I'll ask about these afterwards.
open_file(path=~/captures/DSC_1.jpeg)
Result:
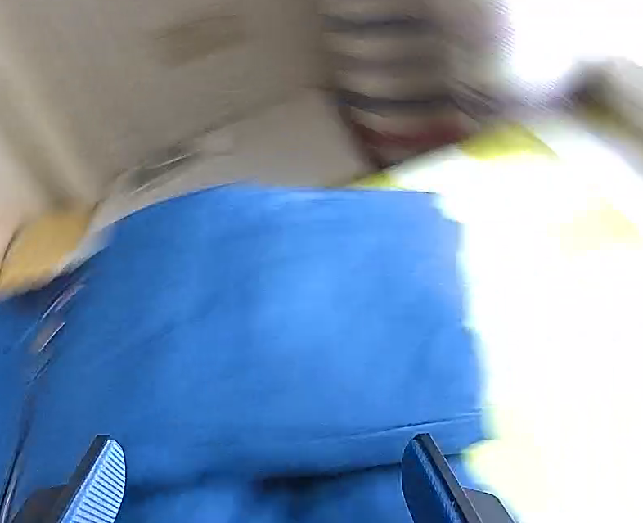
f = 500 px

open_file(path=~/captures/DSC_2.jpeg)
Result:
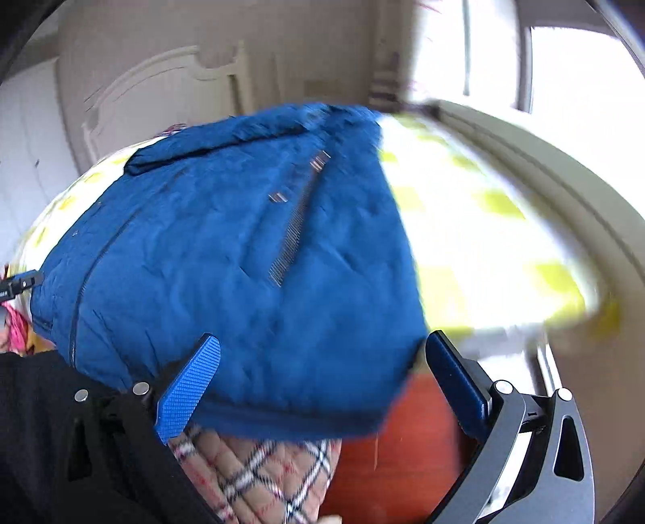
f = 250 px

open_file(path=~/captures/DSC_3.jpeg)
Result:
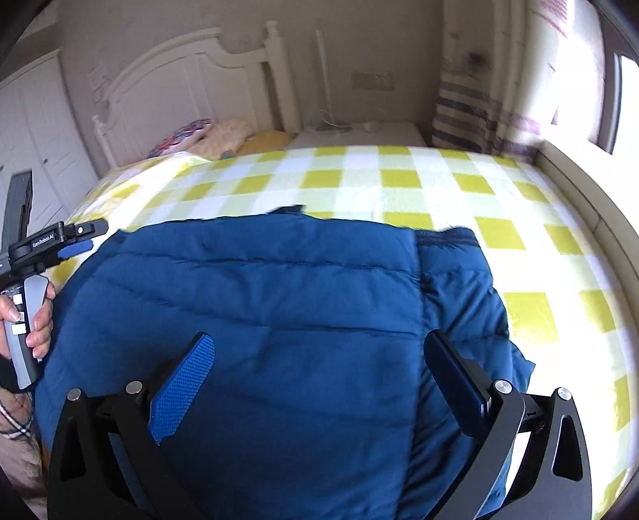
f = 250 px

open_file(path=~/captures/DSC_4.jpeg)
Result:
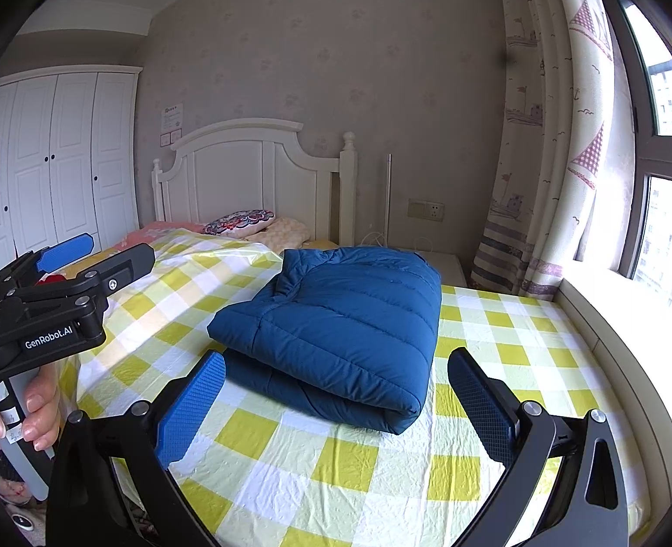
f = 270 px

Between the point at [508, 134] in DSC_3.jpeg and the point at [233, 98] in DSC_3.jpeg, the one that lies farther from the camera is the point at [233, 98] in DSC_3.jpeg.
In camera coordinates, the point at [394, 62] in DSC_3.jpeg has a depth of 78.0 cm.
